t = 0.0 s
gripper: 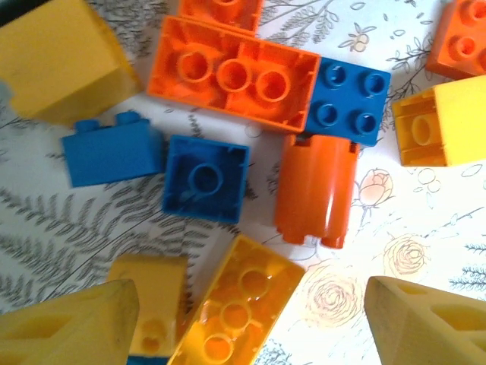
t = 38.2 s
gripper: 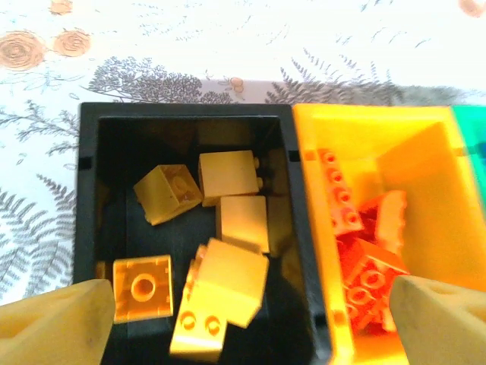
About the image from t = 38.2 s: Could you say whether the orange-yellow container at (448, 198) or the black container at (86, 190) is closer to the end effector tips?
Comparing distances from the fingertips to the orange-yellow container at (448, 198) and to the black container at (86, 190), the shorter one belongs to the black container.

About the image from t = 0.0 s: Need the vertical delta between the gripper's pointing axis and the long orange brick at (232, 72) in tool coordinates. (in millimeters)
In the end effector frame, the vertical misalignment between the approach axis and the long orange brick at (232, 72) is 60 mm up.

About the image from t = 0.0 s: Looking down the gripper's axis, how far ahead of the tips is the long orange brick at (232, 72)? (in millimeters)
Ignoring sideways offset, the long orange brick at (232, 72) is ahead of the fingertips along the approach axis by 59 mm.

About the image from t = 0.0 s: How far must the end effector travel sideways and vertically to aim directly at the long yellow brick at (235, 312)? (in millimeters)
The alignment correction needed for the long yellow brick at (235, 312) in the gripper frame is 6 mm left and 32 mm down.

